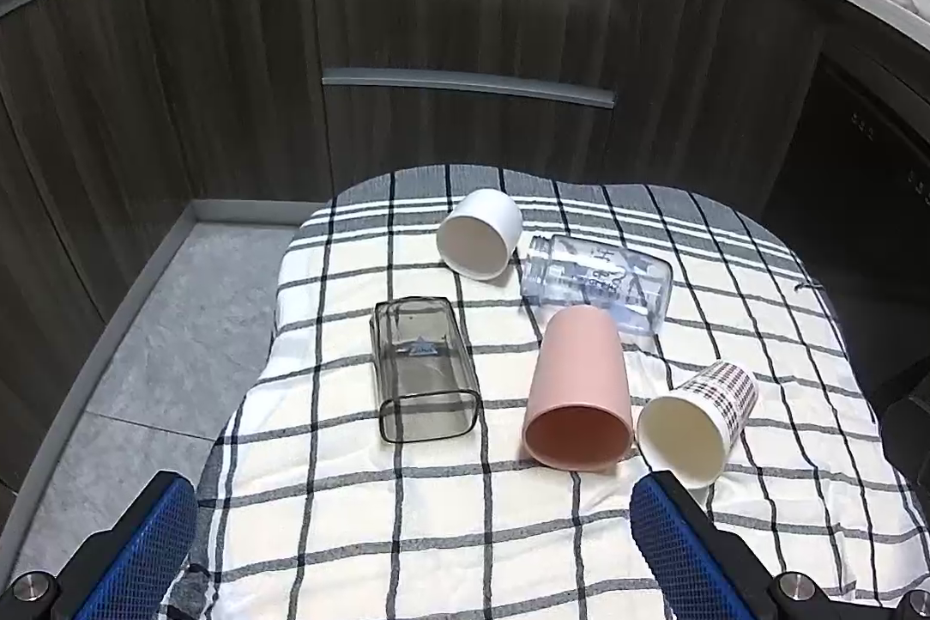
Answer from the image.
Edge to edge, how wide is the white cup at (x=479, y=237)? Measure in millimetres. 63 millimetres
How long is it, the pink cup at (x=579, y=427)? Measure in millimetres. 121 millimetres
